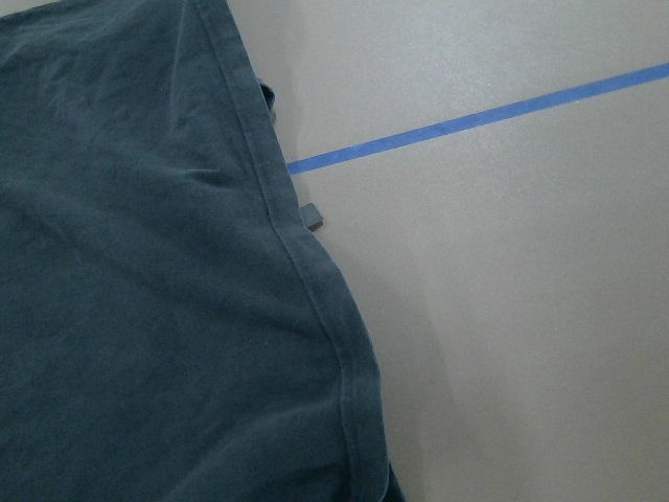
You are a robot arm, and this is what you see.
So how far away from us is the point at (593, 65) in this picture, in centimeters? Approximately 32.2 cm.
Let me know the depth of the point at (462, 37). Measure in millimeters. I'd estimate 347 mm.
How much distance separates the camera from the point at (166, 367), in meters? That's 0.297 m.
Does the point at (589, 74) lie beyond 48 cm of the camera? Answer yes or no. no
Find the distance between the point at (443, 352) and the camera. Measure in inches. About 11.0 in.
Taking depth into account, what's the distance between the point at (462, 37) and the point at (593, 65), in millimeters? Roughly 90 mm.
